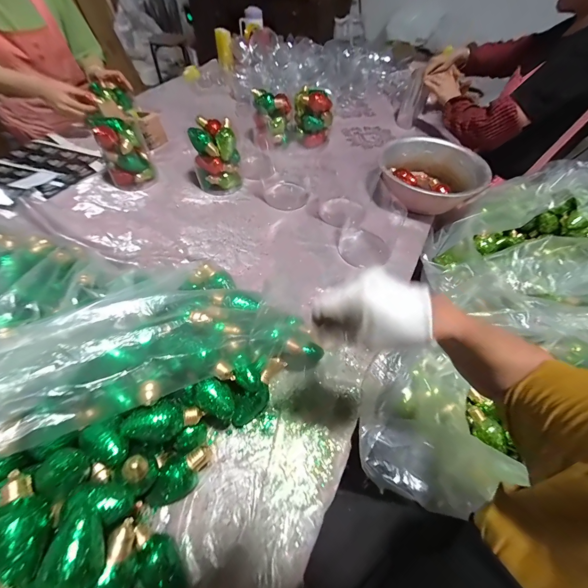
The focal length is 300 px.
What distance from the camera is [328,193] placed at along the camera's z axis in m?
0.839

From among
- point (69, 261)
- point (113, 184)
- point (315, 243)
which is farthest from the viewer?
point (113, 184)

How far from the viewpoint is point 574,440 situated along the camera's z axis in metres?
0.229

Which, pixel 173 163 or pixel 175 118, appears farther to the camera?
pixel 175 118

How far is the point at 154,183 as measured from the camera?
85.5 centimetres

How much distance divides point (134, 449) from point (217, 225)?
534 millimetres

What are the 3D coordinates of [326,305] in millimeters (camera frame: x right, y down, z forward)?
(30, 10, 271)

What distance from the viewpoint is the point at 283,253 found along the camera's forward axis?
0.715 meters

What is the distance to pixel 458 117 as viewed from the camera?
0.887 metres

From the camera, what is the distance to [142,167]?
81.2 cm

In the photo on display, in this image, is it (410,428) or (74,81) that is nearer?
(410,428)

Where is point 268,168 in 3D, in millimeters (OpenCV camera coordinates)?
(-75, -365, 859)

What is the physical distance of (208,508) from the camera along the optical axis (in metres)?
0.412

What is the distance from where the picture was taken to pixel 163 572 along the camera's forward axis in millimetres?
338

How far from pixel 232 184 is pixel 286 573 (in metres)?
0.816

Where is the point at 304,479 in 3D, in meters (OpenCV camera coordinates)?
(0.016, 0.274, 0.435)

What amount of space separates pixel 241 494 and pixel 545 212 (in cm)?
109.2

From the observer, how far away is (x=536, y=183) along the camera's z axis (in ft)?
2.904

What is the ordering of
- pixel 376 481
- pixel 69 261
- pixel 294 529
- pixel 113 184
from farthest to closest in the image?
pixel 113 184 > pixel 69 261 > pixel 376 481 > pixel 294 529

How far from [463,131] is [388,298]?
0.867 m

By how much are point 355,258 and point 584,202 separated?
0.690 meters

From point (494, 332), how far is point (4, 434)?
1.648 feet

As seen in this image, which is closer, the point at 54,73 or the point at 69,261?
the point at 69,261
